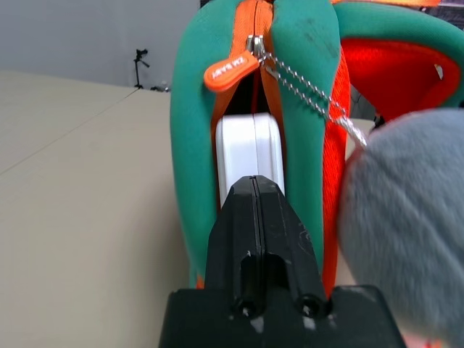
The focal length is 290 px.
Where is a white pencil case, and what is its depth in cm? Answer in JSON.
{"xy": [246, 148], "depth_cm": 13.5}
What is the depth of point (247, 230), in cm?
8.5
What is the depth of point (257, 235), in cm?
8.3
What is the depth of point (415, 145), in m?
0.108
